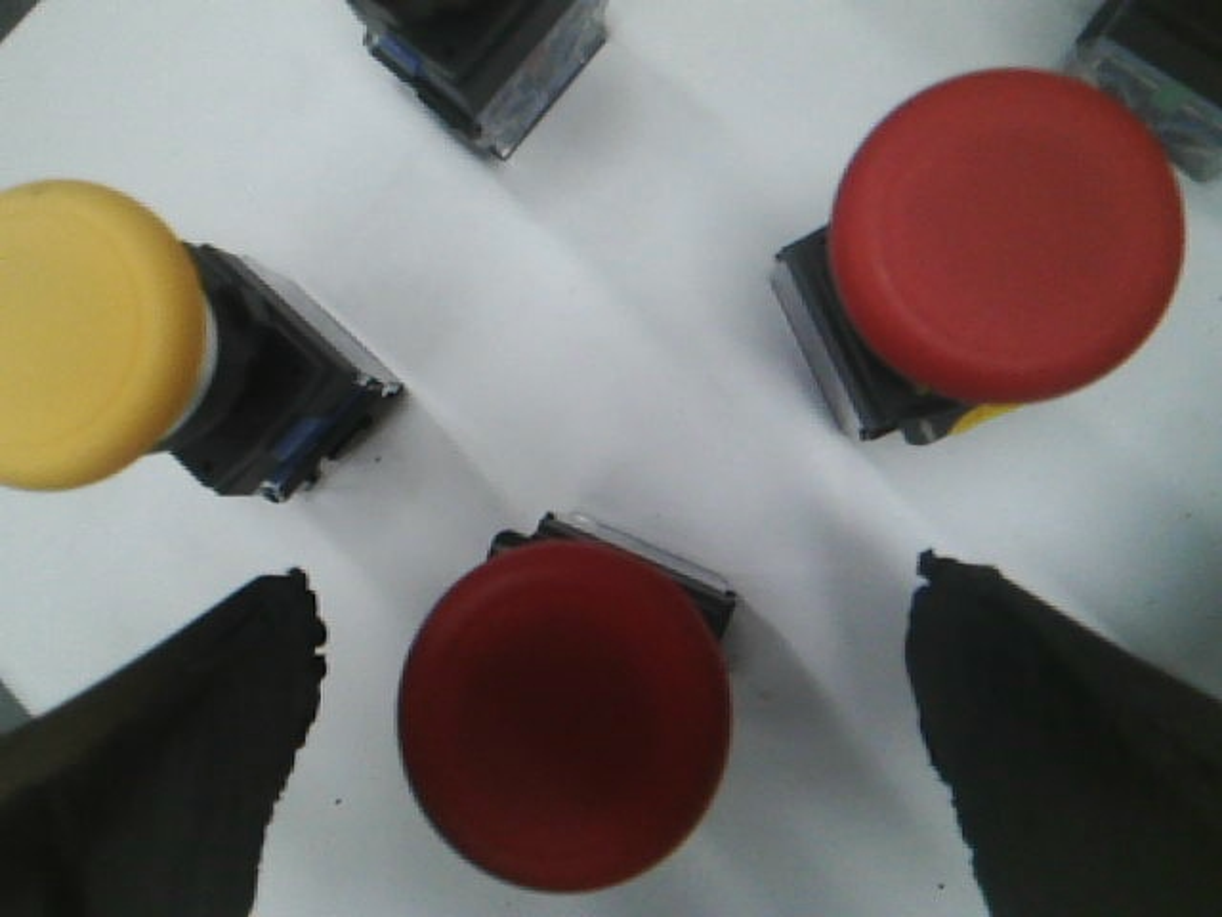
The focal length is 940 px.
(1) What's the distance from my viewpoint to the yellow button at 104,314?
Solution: 11.3 cm
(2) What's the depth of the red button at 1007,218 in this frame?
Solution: 10.5 cm
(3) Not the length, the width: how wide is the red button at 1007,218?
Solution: 3.8 cm
